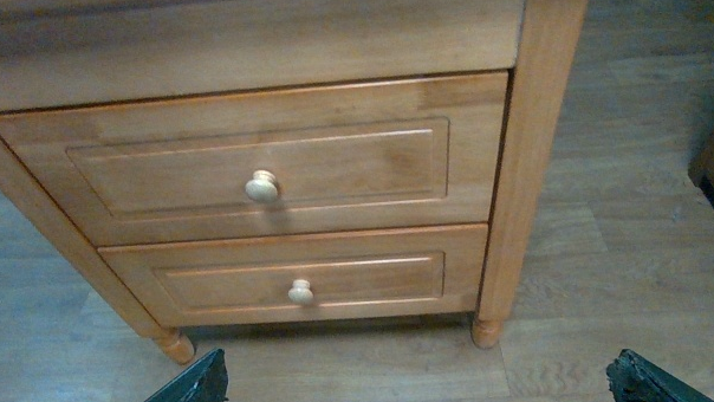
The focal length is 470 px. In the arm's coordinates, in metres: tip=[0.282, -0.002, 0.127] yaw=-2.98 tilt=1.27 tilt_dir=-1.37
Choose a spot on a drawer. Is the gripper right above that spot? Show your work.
Drawer: at (260, 155)
Going straight down, the gripper lands: below the image
Error right in the image ≈ -0.107 m
Error up in the image ≈ 0.246 m
Image right, in the arm's axes = (cos(yaw), sin(yaw)) = (cos(-2.98), sin(-2.98)) = (-0.987, -0.161)
Image up, in the arm's axes = (-sin(yaw), cos(yaw)) = (0.161, -0.987)
Move = error right · image right + error up · image up = -0.107 · (-0.987, -0.161) + 0.246 · (0.161, -0.987) = (0.145, -0.226) m
New position = tip + move = (0.282, -0.002) + (0.145, -0.226) = (0.427, -0.228) m
Length of the move = √(0.145² + (-0.226)²) = 0.269 m
Lined up (within 0.02 m)? 0.269 ≥ 0.02, so no
